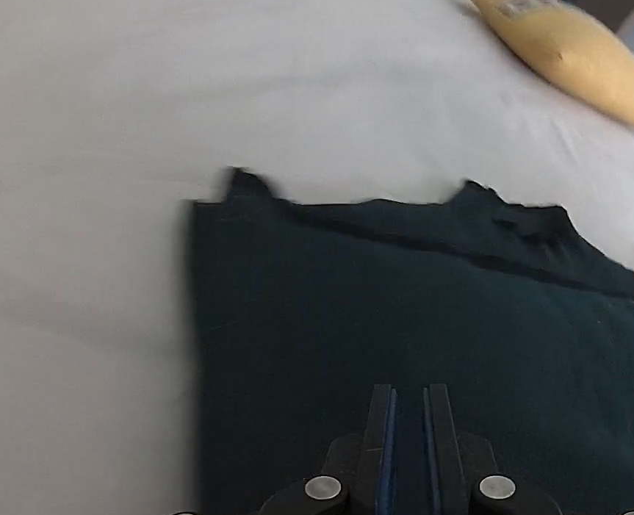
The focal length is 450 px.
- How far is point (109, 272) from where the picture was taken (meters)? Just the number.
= 0.213
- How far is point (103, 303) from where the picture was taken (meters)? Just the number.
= 0.202
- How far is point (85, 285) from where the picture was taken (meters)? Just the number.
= 0.204
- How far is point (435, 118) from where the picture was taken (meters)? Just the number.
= 0.436
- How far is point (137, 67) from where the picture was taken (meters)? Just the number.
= 0.324
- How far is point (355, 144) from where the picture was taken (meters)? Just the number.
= 0.357
